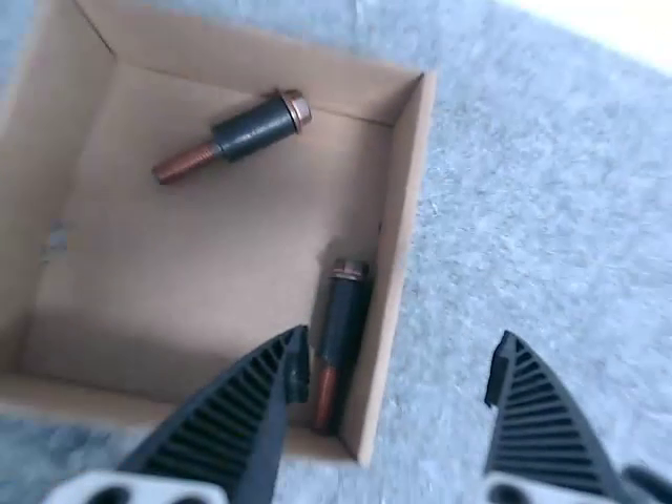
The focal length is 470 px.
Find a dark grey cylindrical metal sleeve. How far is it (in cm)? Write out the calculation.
Position in the image: (265, 125)
Endpoints: (220, 145), (290, 112)
Size in pixels = √((290 - 220)² + (145 - 112)²) = 77 px
True size ≈ 3.4 cm
Depth = focal length · true size / size in pixels = 470 · 3.4 / 77 = 20.8 cm
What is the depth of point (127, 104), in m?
0.218
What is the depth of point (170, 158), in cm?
20.9
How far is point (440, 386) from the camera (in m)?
0.216
